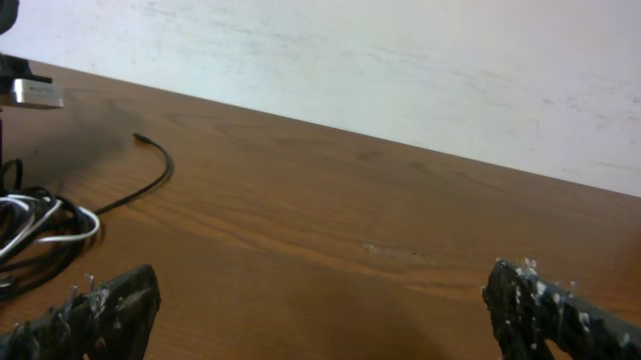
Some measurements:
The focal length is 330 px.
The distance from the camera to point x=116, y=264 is 283 mm.
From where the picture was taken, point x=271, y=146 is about 512 mm away.
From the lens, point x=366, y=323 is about 275 mm away.
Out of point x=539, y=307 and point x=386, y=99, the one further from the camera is point x=386, y=99.
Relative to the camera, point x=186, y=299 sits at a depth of 267 mm.
